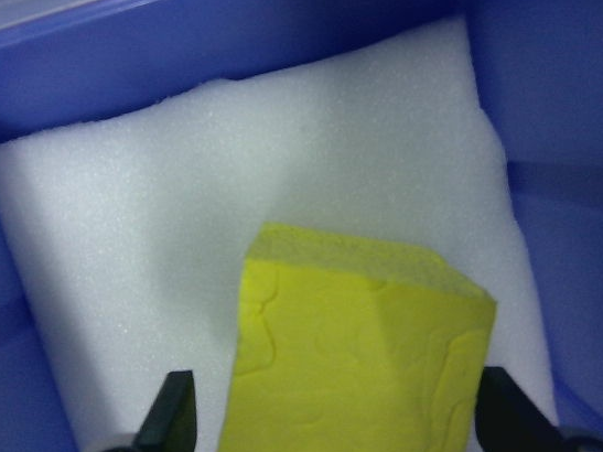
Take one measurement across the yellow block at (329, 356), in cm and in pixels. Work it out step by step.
Actual size ~ 5.6 cm
Edge pixels: (238, 343), (478, 378)
Size in the image = sqrt((478 - 238)**2 + (378 - 343)**2) = 243 px
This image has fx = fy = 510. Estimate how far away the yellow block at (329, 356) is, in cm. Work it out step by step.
Distance from the camera = focal length * actual size / size in the image = 510 * 5.6 / 243 = 11.8 cm
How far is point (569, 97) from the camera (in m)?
0.127
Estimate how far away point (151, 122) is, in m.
0.174
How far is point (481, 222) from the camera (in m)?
0.176
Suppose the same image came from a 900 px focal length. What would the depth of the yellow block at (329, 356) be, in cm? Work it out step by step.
Distance from the camera = focal length * actual size / size in the image = 900 * 5.6 / 243 = 20.7 cm
